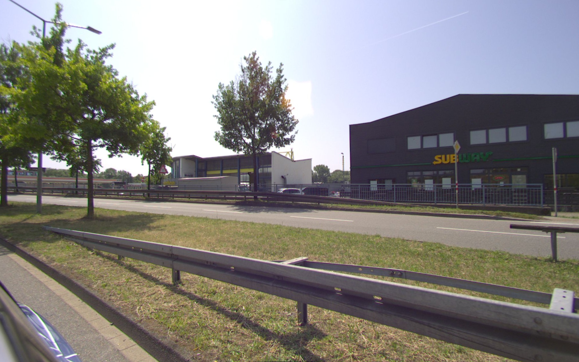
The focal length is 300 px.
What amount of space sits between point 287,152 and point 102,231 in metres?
34.0

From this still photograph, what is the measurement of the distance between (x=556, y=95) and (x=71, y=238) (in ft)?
90.8

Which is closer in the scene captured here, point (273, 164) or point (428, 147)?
point (428, 147)

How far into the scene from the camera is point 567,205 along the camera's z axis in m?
17.6

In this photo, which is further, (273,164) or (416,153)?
(273,164)

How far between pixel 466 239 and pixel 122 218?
12.2m

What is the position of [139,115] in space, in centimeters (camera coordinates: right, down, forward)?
(-571, -247, 1177)

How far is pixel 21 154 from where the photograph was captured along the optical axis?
17015 mm

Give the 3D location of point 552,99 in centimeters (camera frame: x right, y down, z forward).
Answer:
(1809, -526, 2031)

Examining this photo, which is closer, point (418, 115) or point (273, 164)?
point (418, 115)

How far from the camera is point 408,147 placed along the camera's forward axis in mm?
25207

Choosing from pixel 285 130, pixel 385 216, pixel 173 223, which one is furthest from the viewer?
pixel 285 130

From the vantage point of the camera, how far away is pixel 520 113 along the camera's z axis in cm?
2120

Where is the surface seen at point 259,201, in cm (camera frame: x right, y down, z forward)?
(-163, 138, 1943)

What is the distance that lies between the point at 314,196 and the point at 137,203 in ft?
46.9

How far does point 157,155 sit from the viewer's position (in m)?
25.7

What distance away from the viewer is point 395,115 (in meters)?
25.7

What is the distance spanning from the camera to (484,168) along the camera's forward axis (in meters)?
22.3

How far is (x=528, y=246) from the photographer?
673 centimetres

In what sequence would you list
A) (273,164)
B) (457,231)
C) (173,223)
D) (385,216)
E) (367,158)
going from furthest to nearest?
(273,164) > (367,158) > (385,216) > (173,223) > (457,231)

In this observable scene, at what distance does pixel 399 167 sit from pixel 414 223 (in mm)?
15910

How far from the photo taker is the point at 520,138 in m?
21.3

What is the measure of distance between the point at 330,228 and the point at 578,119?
2096cm
